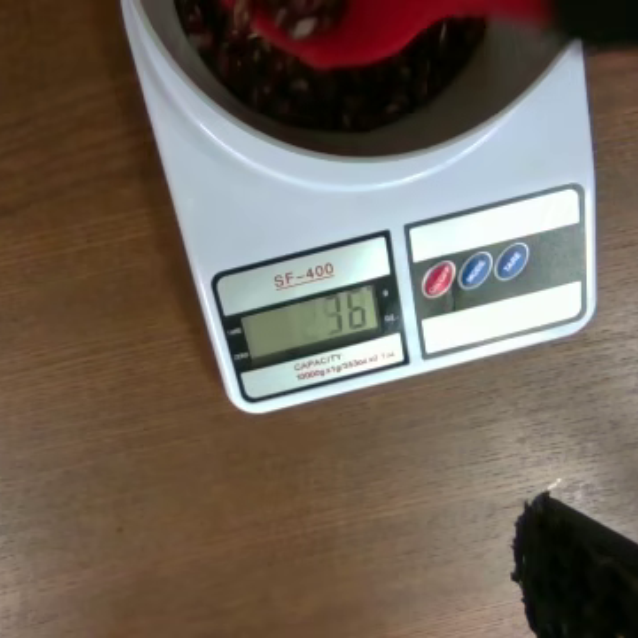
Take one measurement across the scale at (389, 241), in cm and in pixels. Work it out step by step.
Real span ≈ 15.2 cm
Opposite edges: (176, 211), (587, 108)
Apparent span = √((587 - 176)² + (211 - 108)²) = 424 px
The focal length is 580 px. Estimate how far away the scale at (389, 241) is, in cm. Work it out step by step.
Depth = focal length · real span / apparent span = 580 · 15.2 / 424 = 20.8 cm
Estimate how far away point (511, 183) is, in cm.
21.0
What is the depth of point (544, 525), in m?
0.09
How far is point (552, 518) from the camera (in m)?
0.09
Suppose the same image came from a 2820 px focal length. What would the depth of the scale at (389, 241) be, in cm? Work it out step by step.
Depth = focal length · real span / apparent span = 2820 · 15.2 / 424 = 101.1 cm
